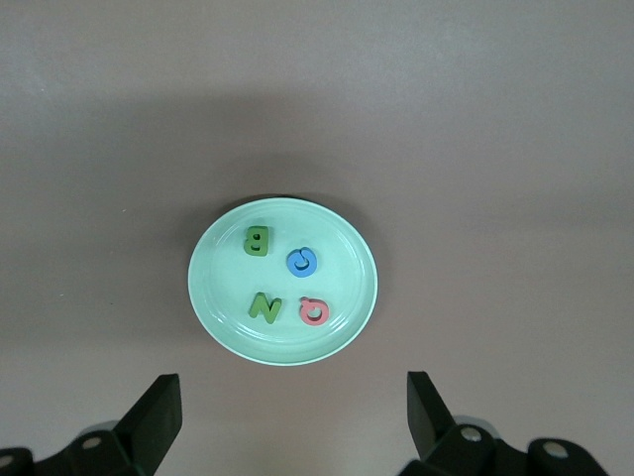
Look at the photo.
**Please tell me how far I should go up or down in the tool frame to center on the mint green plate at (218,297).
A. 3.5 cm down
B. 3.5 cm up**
A

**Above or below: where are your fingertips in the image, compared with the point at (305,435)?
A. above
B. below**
A

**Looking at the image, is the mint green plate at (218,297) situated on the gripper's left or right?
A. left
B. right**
A

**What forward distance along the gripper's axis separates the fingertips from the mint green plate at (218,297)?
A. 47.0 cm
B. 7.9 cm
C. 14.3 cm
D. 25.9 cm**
D

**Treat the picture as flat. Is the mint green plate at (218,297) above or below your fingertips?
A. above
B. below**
A

